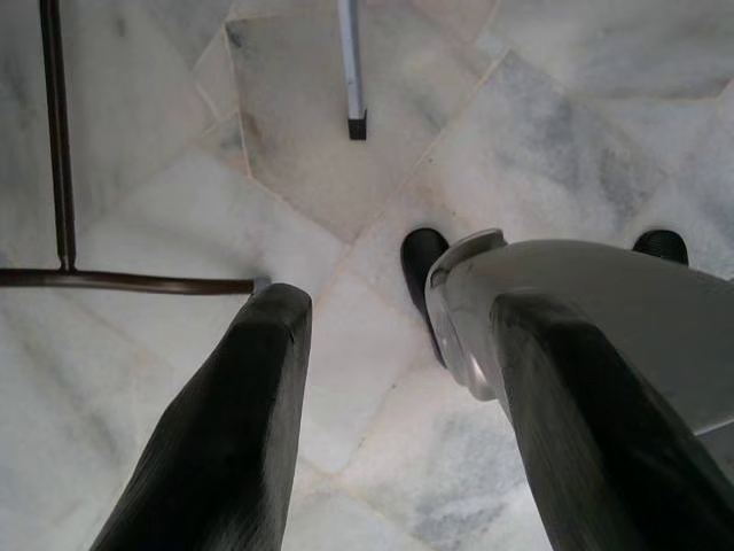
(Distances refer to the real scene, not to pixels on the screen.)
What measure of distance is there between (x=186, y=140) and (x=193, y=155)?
2.2 cm

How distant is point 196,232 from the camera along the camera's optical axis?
2.082ft

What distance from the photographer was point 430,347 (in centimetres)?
62.7

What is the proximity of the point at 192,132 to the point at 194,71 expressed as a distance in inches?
3.15

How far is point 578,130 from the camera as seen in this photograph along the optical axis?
601 mm

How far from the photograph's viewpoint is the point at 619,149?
60.0 centimetres

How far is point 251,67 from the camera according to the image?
614mm

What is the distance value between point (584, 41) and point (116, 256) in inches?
26.85

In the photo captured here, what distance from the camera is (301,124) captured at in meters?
0.615

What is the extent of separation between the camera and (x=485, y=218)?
2.012 ft

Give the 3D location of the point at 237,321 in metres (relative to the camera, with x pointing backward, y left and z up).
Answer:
(-0.077, 0.022, -0.008)

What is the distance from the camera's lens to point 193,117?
62.4cm

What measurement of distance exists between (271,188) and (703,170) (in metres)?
0.562

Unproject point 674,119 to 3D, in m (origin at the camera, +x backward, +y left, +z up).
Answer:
(-0.595, -0.387, 0.200)

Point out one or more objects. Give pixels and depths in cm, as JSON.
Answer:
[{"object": "marble floor", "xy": [344, 184], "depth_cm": 61.8}]
